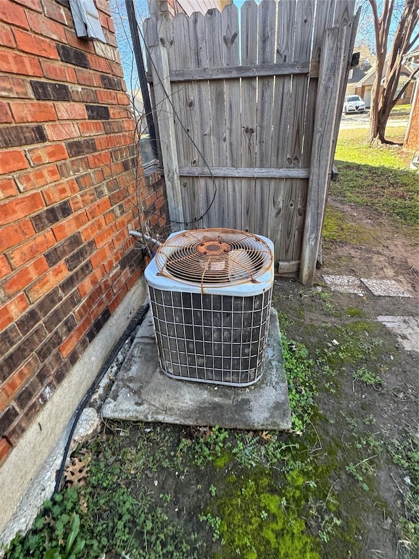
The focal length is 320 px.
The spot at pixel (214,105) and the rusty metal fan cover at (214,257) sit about 1.2 metres from each other.
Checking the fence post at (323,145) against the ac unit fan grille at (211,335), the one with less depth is the ac unit fan grille.
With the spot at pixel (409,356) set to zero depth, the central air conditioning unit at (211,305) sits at -0.4 metres.
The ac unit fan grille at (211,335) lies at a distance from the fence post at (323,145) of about 1.4 metres.
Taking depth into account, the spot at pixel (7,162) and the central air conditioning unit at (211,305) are 0.9 metres apart.
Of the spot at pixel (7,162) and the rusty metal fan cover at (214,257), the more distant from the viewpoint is the rusty metal fan cover at (214,257).
